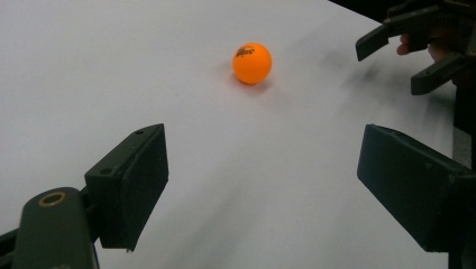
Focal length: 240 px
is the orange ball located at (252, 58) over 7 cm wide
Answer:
no
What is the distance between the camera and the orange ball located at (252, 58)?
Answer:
Somewhere near 230 mm.
